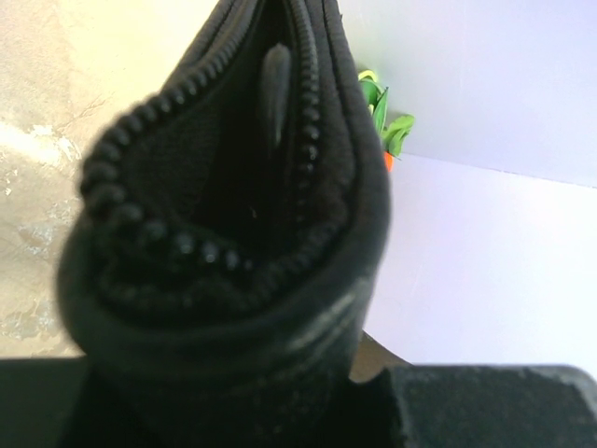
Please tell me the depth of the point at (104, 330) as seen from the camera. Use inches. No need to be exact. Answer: About 2 in
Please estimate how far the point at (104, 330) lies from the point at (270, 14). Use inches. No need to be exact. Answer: About 3 in
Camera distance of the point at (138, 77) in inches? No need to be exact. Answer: About 14 in
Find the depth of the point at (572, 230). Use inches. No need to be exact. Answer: About 30 in
